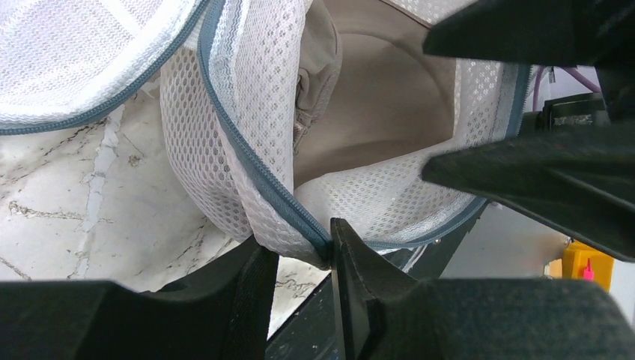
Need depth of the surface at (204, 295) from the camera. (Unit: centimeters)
6.0 cm
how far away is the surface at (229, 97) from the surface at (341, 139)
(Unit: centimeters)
10.3 cm
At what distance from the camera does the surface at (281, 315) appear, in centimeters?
23.0 cm
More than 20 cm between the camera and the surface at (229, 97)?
nope
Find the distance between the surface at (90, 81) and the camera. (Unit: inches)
5.5 in
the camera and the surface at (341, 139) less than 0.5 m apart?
yep
